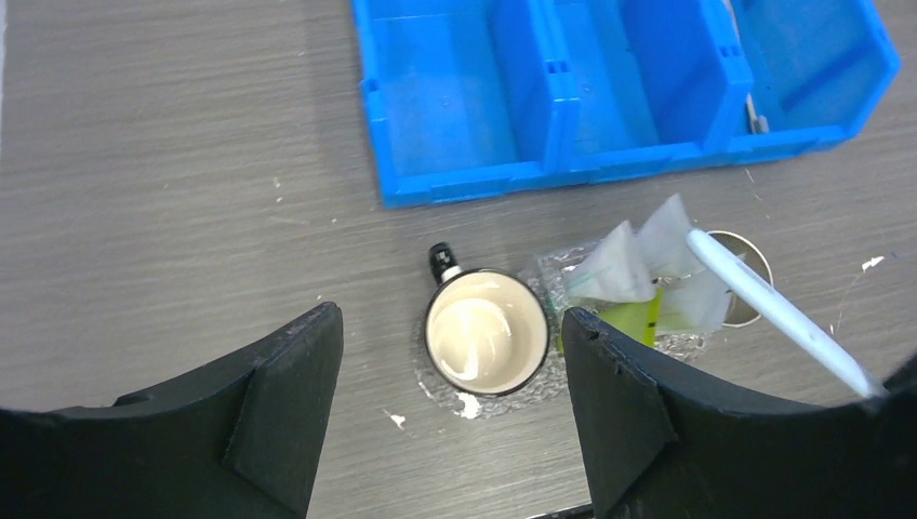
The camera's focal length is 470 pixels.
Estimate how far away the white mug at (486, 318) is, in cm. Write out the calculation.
Actual size ≈ 8.6 cm
Edges: (481, 393), (491, 269)
Size in the image = sqrt((491 - 481)^2 + (393 - 269)^2) = 124 px
Depth = focal length * actual size / size in the image = 470 * 8.6 / 124 = 32.6 cm
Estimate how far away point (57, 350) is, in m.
0.39
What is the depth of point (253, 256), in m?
0.42
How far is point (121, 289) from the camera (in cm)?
40.3
